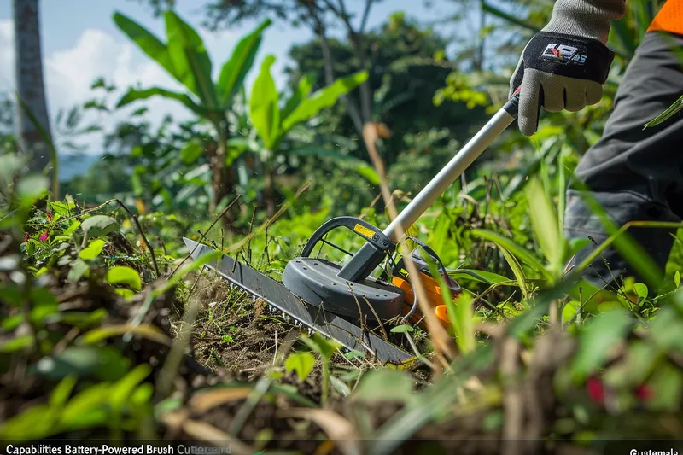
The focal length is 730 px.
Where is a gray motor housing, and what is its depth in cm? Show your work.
Location: (341, 290)
Opposite edges: (284, 272), (400, 309)
Span in the image = sqrt((400 - 284)^2 + (309 - 272)^2) = 122 px
Real span ≈ 22.1 cm
Distance = focal length * real span / span in the image = 730 * 22.1 / 122 = 132.2 cm
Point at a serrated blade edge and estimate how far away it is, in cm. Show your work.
Location: (300, 307)
Opposite edges: (183, 239), (408, 362)
Span in the image = sqrt((408 - 183)^2 + (362 - 239)^2) = 256 px
Real span ≈ 46.3 cm
Distance = focal length * real span / span in the image = 730 * 46.3 / 256 = 132.0 cm
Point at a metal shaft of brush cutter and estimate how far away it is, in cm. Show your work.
Location: (431, 191)
Opposite edges: (347, 278), (518, 96)
Span in the image = sqrt((518 - 347)^2 + (278 - 96)^2) = 250 px
Real span ≈ 48.5 cm
Distance = focal length * real span / span in the image = 730 * 48.5 / 250 = 141.6 cm
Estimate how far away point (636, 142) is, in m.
1.788
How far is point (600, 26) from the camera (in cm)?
156.7
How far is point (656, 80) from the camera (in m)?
1.812
